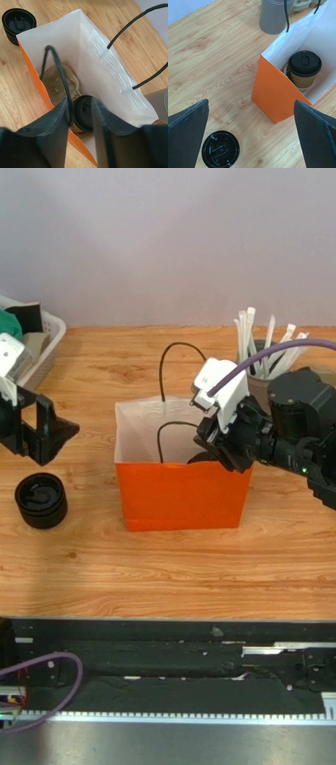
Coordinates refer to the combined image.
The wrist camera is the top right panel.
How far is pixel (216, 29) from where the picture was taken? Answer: The distance between the lens and pixel (216, 29) is 58.6 centimetres.
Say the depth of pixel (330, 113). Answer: The distance between the lens and pixel (330, 113) is 48.5 centimetres.
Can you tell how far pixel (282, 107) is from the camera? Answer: The distance from the camera to pixel (282, 107) is 33.5 centimetres.
